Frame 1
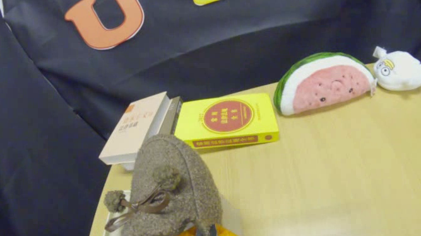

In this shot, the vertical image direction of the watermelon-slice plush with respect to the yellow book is up.
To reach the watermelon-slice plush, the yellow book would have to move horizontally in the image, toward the right.
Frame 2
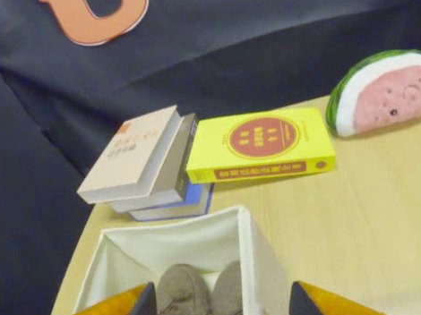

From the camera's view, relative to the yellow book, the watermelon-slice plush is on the right.
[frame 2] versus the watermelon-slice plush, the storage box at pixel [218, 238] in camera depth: closer
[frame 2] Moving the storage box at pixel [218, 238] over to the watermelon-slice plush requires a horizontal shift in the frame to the right.
